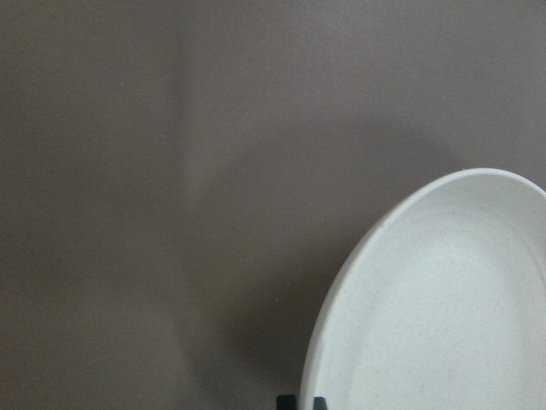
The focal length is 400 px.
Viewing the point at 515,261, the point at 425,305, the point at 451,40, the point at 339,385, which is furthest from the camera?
the point at 451,40

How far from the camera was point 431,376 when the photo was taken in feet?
0.659

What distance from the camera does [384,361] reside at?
19.0 centimetres

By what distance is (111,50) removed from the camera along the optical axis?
7.32 inches

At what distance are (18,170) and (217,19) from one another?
0.118 meters

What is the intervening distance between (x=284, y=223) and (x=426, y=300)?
8.2 cm

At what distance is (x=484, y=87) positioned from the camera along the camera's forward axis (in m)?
0.250

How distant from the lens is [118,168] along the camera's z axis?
0.619 feet

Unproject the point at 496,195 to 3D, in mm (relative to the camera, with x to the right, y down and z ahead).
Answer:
(111, -6, 198)

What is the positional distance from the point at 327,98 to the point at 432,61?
7.4cm

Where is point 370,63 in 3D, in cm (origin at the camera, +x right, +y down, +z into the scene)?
(5.5, -8.2, 22.6)

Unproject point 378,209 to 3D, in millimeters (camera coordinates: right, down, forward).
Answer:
(61, 1, 231)

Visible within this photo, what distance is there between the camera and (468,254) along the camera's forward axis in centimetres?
21.0

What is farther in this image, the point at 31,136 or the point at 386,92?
the point at 386,92

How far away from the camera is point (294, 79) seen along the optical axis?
0.698 ft

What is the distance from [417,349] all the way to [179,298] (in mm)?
122

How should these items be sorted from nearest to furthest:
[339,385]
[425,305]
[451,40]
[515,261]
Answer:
[339,385] → [425,305] → [515,261] → [451,40]

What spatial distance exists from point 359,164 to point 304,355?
112 mm

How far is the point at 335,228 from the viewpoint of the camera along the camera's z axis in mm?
223

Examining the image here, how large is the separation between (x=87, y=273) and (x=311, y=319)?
11.8cm

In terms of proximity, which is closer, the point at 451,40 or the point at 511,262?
the point at 511,262

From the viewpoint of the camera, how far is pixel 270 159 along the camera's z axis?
0.211 meters
